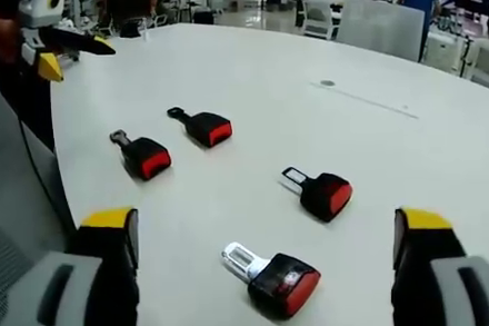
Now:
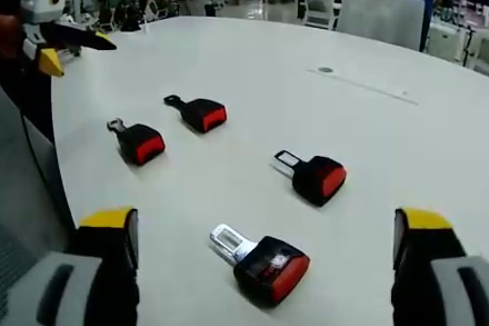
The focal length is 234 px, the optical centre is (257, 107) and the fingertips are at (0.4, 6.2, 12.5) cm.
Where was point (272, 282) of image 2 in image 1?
[286, 297]
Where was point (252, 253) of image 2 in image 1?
[265, 270]
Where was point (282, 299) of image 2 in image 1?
[295, 313]
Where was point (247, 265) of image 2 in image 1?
[260, 282]
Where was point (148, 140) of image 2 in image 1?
[154, 155]
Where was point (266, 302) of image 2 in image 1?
[279, 315]
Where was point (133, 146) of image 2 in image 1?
[139, 160]
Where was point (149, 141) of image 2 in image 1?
[155, 156]
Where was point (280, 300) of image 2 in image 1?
[293, 314]
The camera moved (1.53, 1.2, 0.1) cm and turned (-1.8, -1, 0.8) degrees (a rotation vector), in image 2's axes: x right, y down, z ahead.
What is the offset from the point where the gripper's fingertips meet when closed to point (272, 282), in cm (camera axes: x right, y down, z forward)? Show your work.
In image 1: (286, 297)
Lens distortion: too large to triangulate
Estimated depth ≈ 13.4 cm
Right of the camera ≈ 1.1 cm
Down from the camera ≈ 12.5 cm
From the fingertips = (right, down, depth) - fingertips = (1.1, 12.5, 13.4) - (0.4, 6.2, 12.5) = (0.7, 6.3, 0.9) cm
Between the fingers? no
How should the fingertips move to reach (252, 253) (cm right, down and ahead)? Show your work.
In image 1: (265, 270)
Lens distortion: too large to triangulate
Estimated depth ≈ 15.8 cm
Right of the camera ≈ -0.3 cm
Down from the camera ≈ 11.4 cm
From the fingertips = (right, down, depth) - fingertips = (-0.3, 11.4, 15.8) - (0.4, 6.2, 12.5) = (-0.7, 5.2, 3.3) cm
Between the fingers? no
